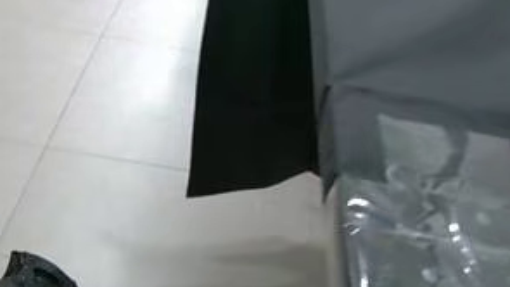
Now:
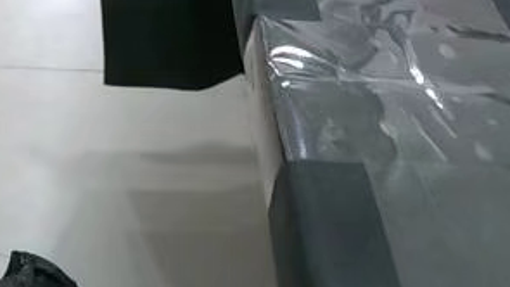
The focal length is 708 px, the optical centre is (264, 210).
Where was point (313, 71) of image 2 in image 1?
[378, 223]
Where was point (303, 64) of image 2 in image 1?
[370, 217]
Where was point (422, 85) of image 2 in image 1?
[459, 243]
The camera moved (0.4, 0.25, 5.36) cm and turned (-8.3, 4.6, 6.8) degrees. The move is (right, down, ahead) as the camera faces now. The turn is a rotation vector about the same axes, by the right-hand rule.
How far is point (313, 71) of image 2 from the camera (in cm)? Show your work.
Match in image 1: (378, 223)
Lens distortion: small
Without the rotation = (378, 223) rotated by (8.3, -4.6, -6.8) degrees = (316, 110)
Disparity in y = 110 - 71 = 39 px
Pixels from centre = 110 - 210 = -100 px
Depth = (focal length * move down - pixels from centre * move ahead) / disparity = (708 * 0.25 - (-100) * 5.36) / 39 = (177 - (-536)) / 39 = 713 / 39 = 18.3 cm
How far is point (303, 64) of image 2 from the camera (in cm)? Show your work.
Match in image 1: (370, 217)
Lens distortion: small
Without the rotation = (370, 217) rotated by (8.3, -4.6, -6.8) degrees = (307, 105)
Disparity in y = 105 - 64 = 41 px
Pixels from centre = 105 - 210 = -105 px
Depth = (focal length * move down - pixels from centre * move ahead) / disparity = (708 * 0.25 - (-105) * 5.36) / 41 = (177 - (-562.8)) / 41 = 739.8 / 41 = 18.0 cm
